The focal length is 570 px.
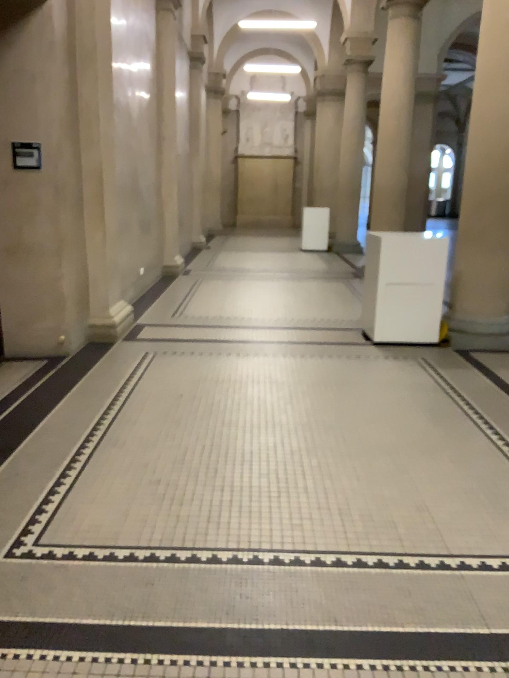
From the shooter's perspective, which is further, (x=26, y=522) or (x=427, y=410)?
(x=427, y=410)

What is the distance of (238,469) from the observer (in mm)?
2898

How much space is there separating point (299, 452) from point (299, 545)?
0.84 meters

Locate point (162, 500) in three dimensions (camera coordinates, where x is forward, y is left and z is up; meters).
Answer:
(2.59, 0.42, -0.74)

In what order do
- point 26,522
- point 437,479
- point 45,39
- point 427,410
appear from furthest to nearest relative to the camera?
1. point 45,39
2. point 427,410
3. point 437,479
4. point 26,522

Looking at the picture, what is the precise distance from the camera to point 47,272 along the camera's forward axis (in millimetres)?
4621

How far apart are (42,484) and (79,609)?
0.89 m

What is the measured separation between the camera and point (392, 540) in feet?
7.62

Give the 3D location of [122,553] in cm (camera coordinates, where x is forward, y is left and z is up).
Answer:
(221, 52, -84)

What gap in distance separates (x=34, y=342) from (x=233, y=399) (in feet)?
6.39

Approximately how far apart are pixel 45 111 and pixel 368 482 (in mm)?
3585

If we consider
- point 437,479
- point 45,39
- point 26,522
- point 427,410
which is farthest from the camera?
point 45,39

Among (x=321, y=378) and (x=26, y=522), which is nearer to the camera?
(x=26, y=522)

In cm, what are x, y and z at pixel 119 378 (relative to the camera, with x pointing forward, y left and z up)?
(419, 100, -31)

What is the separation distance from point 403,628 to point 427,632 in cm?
8

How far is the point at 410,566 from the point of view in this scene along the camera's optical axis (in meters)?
2.17

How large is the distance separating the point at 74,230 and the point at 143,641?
3.60 m

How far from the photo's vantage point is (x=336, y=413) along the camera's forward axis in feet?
12.0

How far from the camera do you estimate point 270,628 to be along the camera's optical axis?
1.85 metres

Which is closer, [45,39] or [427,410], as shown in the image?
[427,410]

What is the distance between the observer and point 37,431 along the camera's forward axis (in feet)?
10.8

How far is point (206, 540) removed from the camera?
2.31 metres

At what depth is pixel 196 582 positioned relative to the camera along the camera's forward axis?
81.0 inches
